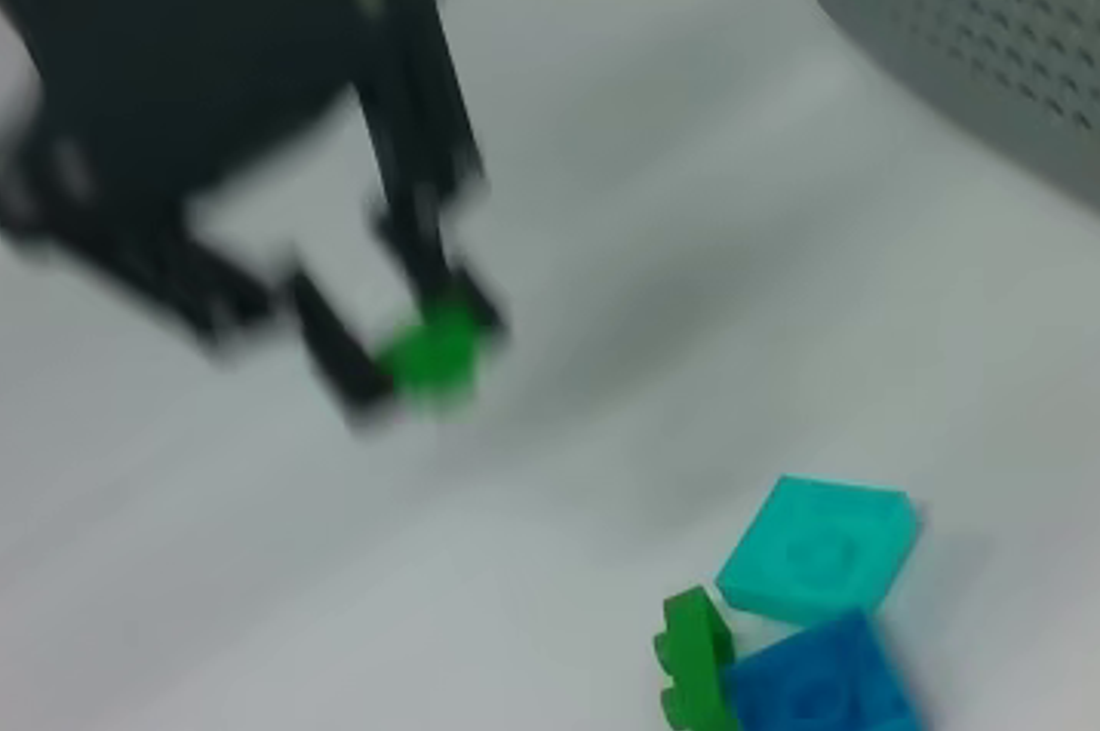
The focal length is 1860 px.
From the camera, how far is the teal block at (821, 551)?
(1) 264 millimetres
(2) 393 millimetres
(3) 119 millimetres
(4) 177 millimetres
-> (2) 393 millimetres
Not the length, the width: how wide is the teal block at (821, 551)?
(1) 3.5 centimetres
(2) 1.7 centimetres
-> (1) 3.5 centimetres
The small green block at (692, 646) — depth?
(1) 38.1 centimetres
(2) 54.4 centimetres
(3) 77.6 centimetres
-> (1) 38.1 centimetres
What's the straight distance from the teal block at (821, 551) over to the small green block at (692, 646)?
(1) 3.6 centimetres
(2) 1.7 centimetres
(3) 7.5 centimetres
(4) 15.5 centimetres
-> (1) 3.6 centimetres
